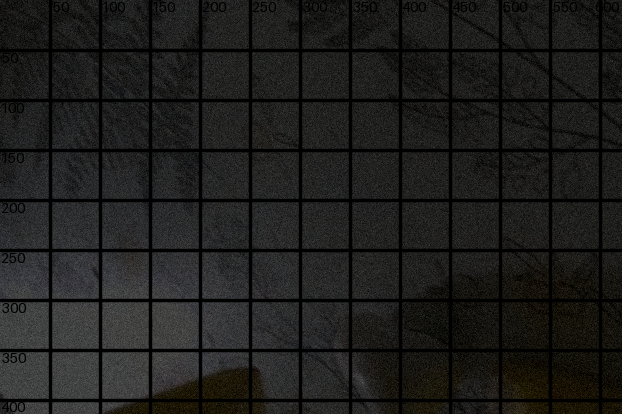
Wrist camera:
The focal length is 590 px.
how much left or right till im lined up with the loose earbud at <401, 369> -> Right 0.3 centimeters.
